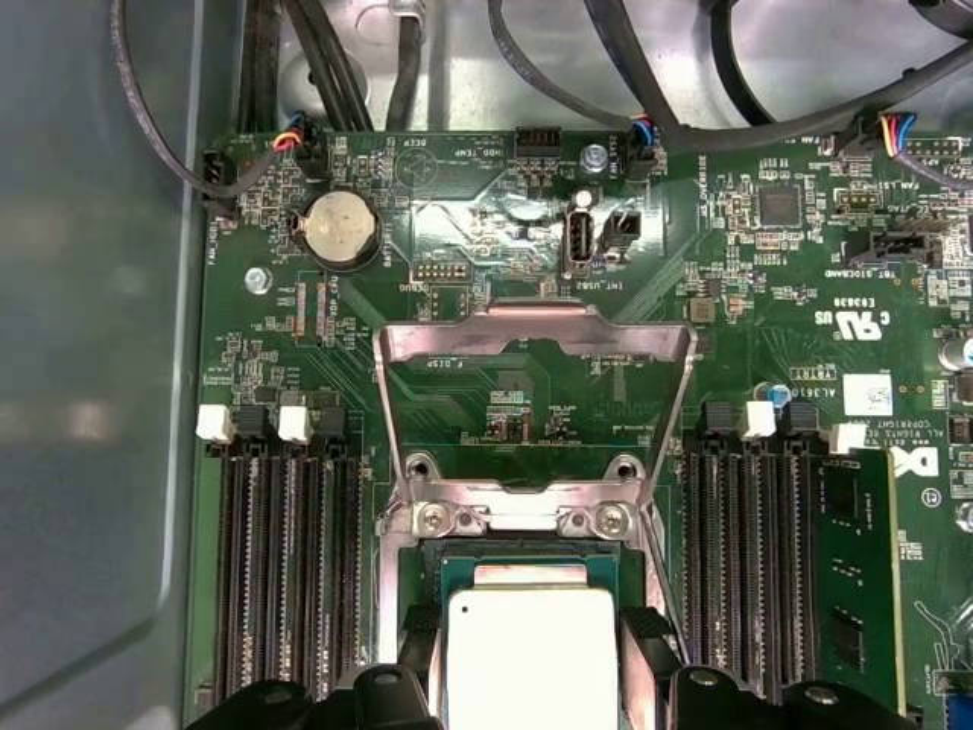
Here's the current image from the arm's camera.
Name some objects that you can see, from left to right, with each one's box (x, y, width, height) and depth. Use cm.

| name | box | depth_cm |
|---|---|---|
| green motherboard | [187, 129, 786, 599] | 15.4 |
| black memory slot | [213, 456, 32, 247] | 16.1 |
| black memory slot | [246, 458, 26, 223] | 16.0 |
| black cable | [254, 0, 26, 132] | 19.1 |
| black memory slot | [257, 456, 29, 224] | 15.8 |
| black cable | [283, 0, 70, 131] | 18.5 |
| black cable | [298, 0, 76, 131] | 18.6 |
| black memory slot | [330, 456, 32, 225] | 16.1 |
| metal CPU socket bracket | [374, 300, 322, 362] | 15.7 |
| black cable | [385, 17, 38, 114] | 19.0 |
| black cable | [584, 0, 389, 152] | 15.9 |
| black memory slot | [683, 449, 22, 214] | 15.8 |
| black memory slot | [702, 450, 23, 219] | 15.9 |
| black cable | [710, 0, 65, 126] | 17.5 |
| black memory slot | [721, 452, 25, 225] | 15.7 |
| black memory slot | [740, 447, 26, 247] | 15.7 |
| black memory slot | [760, 453, 28, 248] | 15.7 |
| black cable | [892, 151, 81, 41] | 15.1 |

